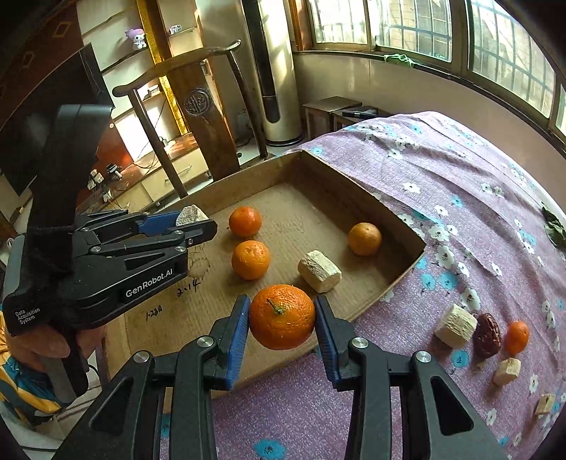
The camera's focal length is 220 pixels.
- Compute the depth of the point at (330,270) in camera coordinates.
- 17.2 cm
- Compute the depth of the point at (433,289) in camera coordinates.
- 17.3 cm
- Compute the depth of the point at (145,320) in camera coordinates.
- 18.8 cm
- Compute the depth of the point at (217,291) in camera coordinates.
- 20.0 cm
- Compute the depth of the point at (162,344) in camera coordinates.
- 17.1 cm
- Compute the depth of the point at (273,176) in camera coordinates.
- 28.1 cm
